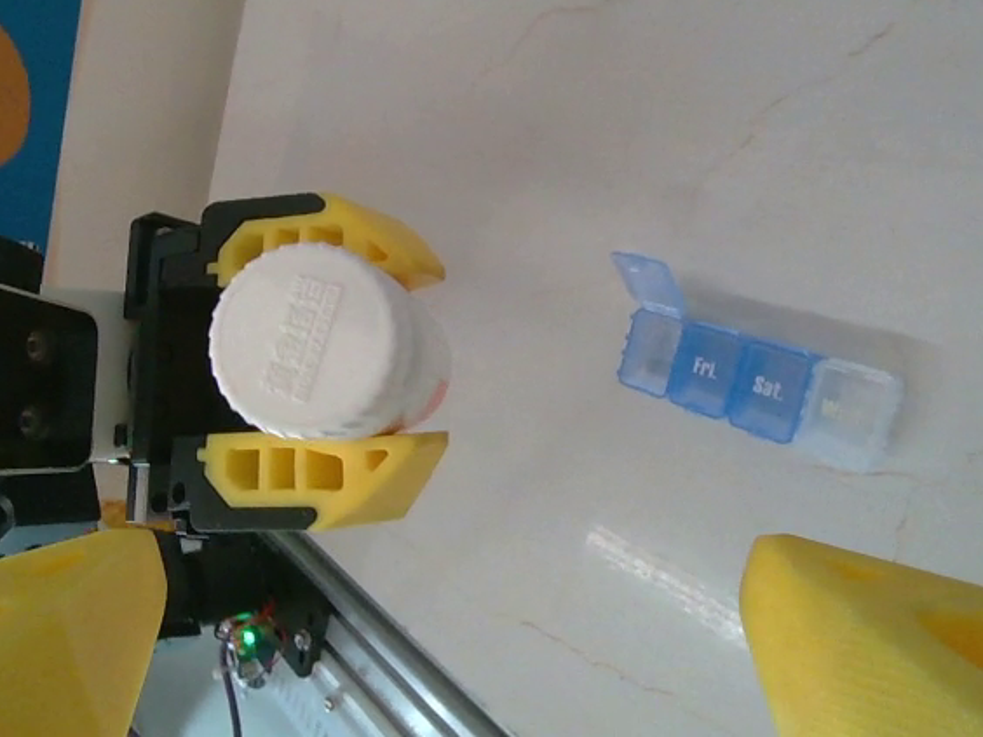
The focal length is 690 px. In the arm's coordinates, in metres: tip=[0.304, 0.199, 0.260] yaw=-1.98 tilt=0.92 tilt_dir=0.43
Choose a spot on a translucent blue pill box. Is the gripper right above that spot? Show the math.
Translucent blue pill box: pixel (781, 392)
Going straight down, the gripper lands at: (891, 447)
Gap right in the image: about -0.033 m
Gap up in the image: about 0.022 m
Image right, in the arm's axes = (cos(yaw), sin(yaw)) = (cos(-1.98), sin(-1.98)) = (-0.398, -0.917)
Image up, in the arm's axes = (-sin(yaw), cos(yaw)) = (0.917, -0.398)
Move = gap right * image right + gap up * image up = -0.033 * (-0.398, -0.917) + 0.022 * (0.917, -0.398) = (0.033, 0.022) m
Target = tip + move = (0.304, 0.199) + (0.033, 0.022) = (0.337, 0.221) m
Length of the move = sqrt(0.033^2 + 0.022^2) = 0.040 m
Lined up (within 0.02 m)? 0.040 >= 0.02, so no
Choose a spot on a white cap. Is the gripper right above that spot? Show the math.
White cap: pixel (312, 328)
Going straight down, the gripper lands at: (891, 447)
Gap right in the image: about -0.052 m
Gap up in the image: about 0.036 m
Image right, in the arm's axes = (cos(yaw), sin(yaw)) = (cos(-1.98), sin(-1.98)) = (-0.398, -0.917)
Image up, in the arm's axes = (-sin(yaw), cos(yaw)) = (0.917, -0.398)
Move = gap right * image right + gap up * image up = -0.052 * (-0.398, -0.917) + 0.036 * (0.917, -0.398) = (0.054, 0.033) m
Target = tip + move = (0.304, 0.199) + (0.054, 0.033) = (0.358, 0.232) m
Length of the move = sqrt(0.054^2 + 0.033^2) = 0.063 m
Lined up (within 0.02 m)? 0.063 >= 0.02, so no
